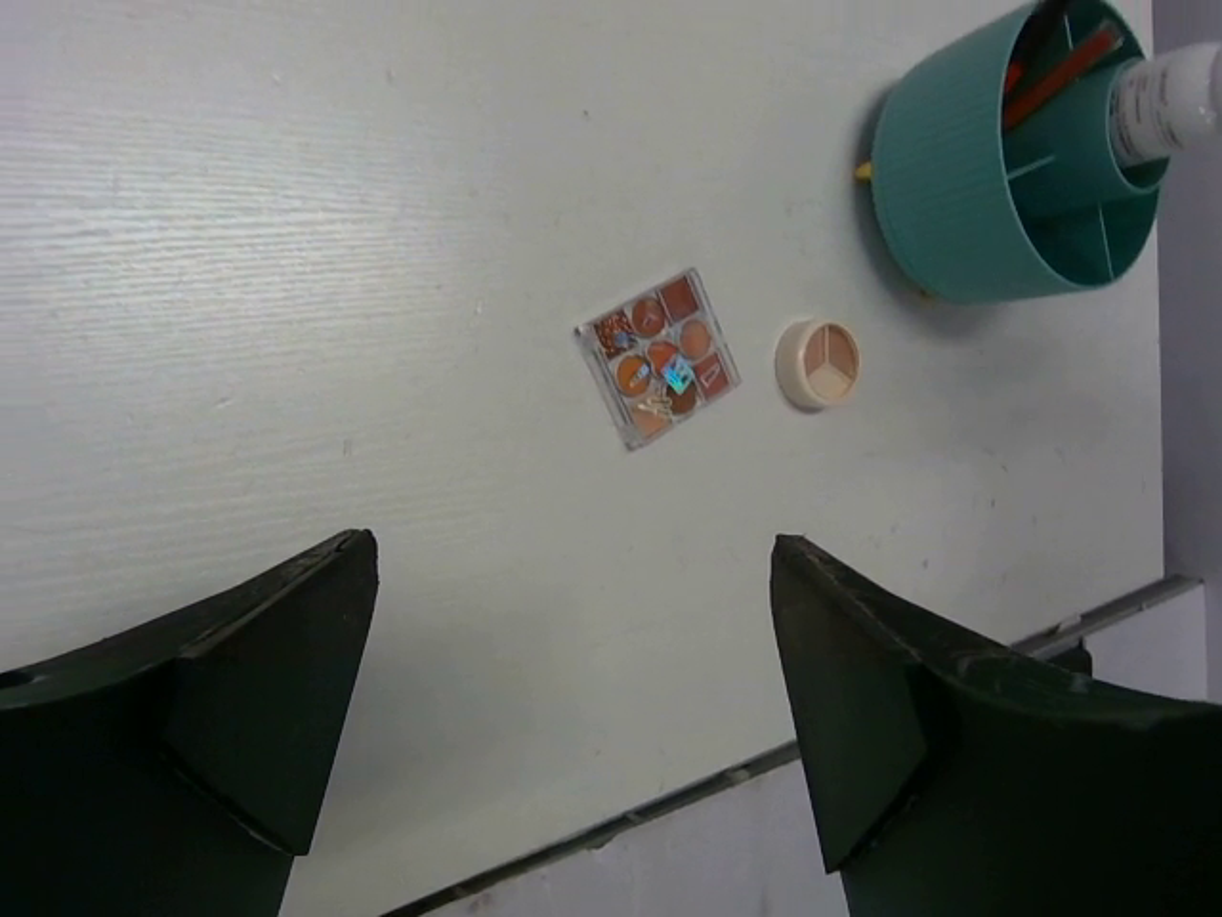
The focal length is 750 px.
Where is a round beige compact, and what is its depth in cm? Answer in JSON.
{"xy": [816, 352], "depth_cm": 40.5}
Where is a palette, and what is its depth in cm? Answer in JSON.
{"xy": [655, 352], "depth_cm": 37.0}
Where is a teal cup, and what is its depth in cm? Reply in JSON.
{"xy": [990, 218], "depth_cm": 36.3}
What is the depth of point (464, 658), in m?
0.334
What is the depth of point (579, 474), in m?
0.356
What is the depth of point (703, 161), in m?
0.380
